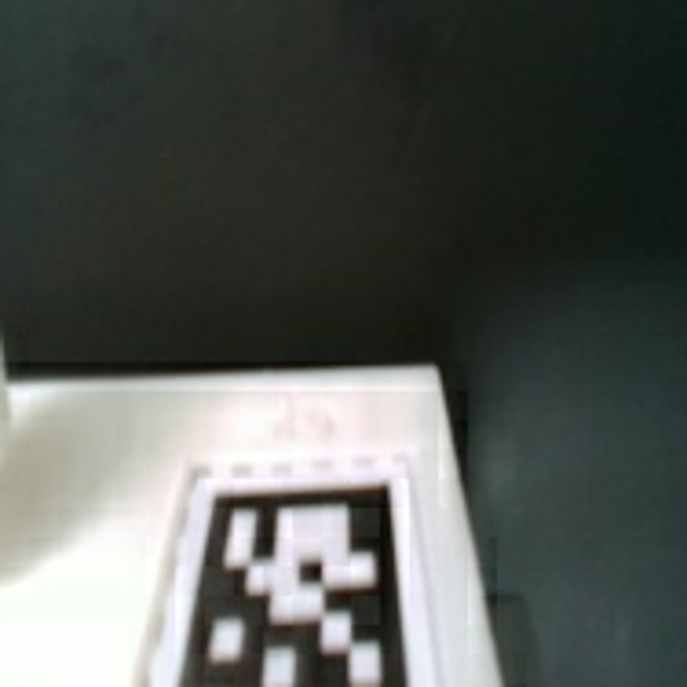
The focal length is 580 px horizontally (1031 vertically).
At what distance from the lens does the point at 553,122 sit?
87 millimetres

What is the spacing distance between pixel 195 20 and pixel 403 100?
1.23 inches

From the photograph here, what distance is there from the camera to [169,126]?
88mm

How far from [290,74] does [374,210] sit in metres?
0.017

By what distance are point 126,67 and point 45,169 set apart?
0.052 ft

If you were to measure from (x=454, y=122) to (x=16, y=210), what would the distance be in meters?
0.068

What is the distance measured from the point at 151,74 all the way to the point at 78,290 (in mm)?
23

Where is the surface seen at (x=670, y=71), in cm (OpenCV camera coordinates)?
(4.9, -2.3, 8.6)

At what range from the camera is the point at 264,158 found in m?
0.088

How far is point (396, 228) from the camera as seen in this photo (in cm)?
9.0

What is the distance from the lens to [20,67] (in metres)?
0.086

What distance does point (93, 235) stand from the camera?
0.299 feet

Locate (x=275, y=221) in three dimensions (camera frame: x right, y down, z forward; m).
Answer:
(-0.011, -0.011, 0.090)

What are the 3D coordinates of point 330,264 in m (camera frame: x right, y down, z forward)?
(-0.002, -0.007, 0.092)

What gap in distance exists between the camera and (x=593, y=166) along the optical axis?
88mm

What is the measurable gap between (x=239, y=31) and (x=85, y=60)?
0.075 feet

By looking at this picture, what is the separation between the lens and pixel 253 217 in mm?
90

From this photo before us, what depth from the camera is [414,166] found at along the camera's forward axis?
8.8cm
